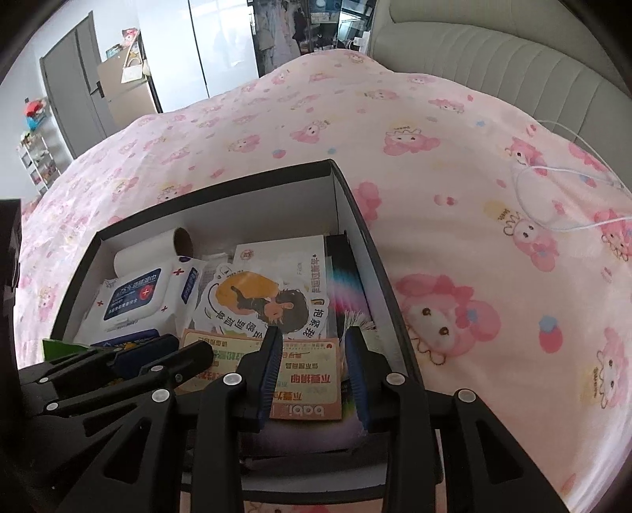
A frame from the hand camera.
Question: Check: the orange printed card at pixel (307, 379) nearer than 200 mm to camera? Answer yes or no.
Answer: Yes.

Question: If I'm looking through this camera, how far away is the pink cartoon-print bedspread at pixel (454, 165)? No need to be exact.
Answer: Depth: 252 mm.

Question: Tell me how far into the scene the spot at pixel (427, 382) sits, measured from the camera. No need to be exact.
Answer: Looks like 140 mm.

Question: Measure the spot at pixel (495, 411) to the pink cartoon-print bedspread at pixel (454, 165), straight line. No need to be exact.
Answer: The distance is about 276 mm.

